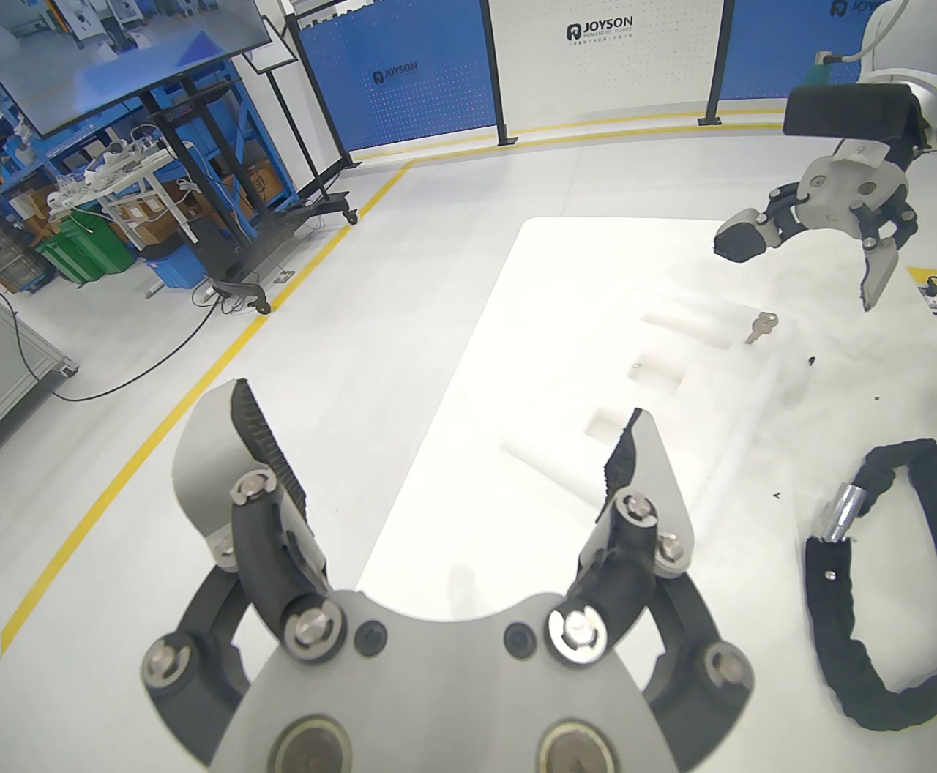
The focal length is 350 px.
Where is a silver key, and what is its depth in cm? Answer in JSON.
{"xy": [766, 320], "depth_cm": 35.5}
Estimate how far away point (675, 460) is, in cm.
31.0
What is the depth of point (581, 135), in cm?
253.7
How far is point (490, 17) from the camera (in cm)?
220.2
